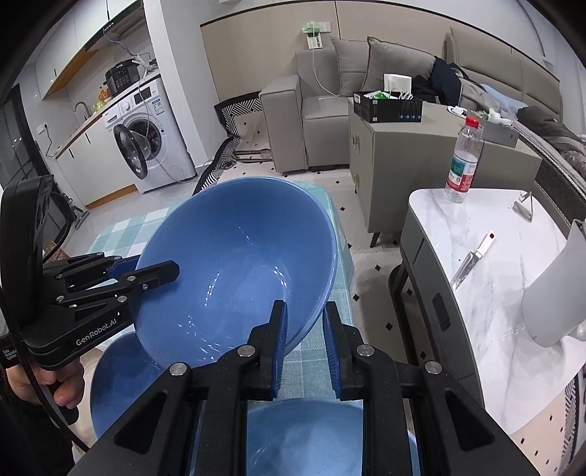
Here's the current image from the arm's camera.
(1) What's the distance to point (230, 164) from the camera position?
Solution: 59.2 in
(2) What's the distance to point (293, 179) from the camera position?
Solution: 49.4 in
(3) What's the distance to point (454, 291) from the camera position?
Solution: 13.3 in
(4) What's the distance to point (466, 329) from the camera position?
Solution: 11.4 in
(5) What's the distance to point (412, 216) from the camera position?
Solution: 19.2 in
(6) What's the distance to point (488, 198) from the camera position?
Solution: 18.8 in
